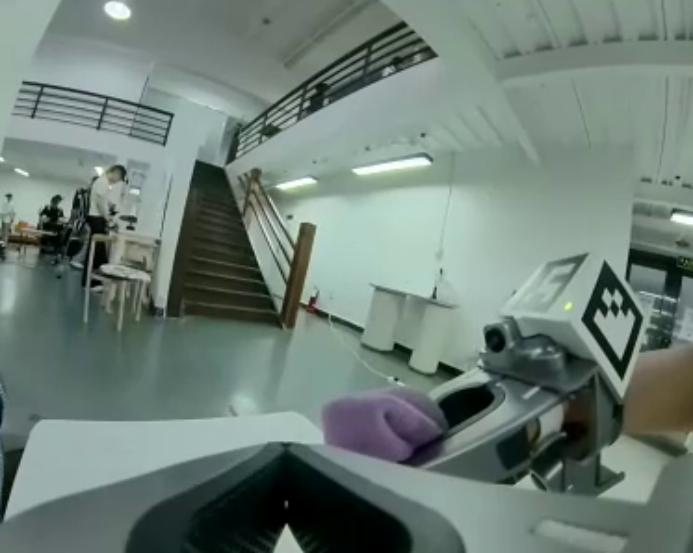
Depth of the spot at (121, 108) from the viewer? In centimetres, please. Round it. 409 centimetres
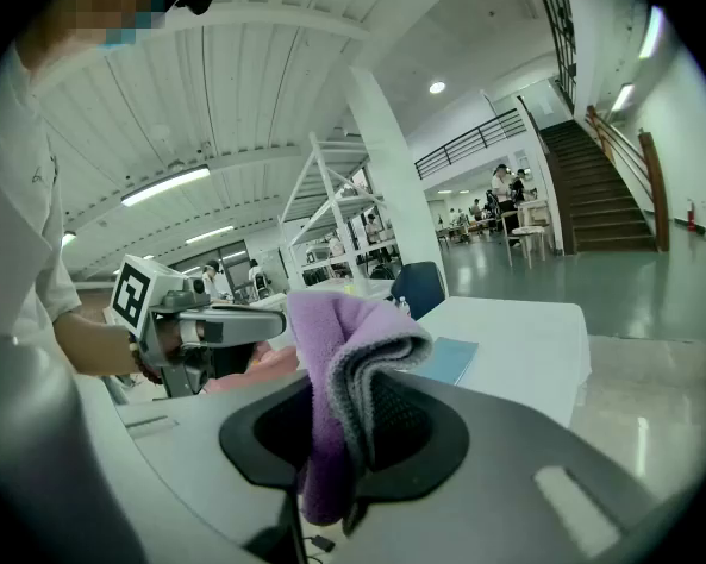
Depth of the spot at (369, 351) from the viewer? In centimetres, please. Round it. 9 centimetres
